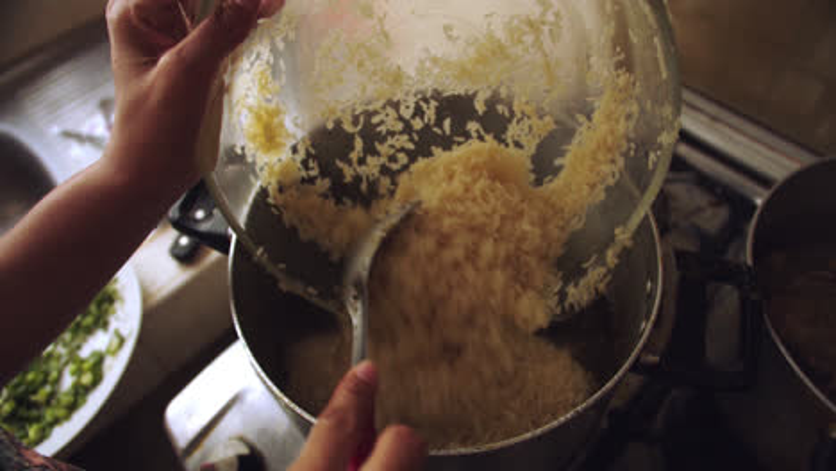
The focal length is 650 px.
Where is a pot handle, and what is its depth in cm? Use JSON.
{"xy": [695, 325], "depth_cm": 39.1}
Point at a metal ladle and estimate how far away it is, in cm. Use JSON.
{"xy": [361, 277], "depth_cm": 40.1}
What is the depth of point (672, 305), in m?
0.40
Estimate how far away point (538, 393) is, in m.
0.41
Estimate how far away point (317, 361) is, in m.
0.46
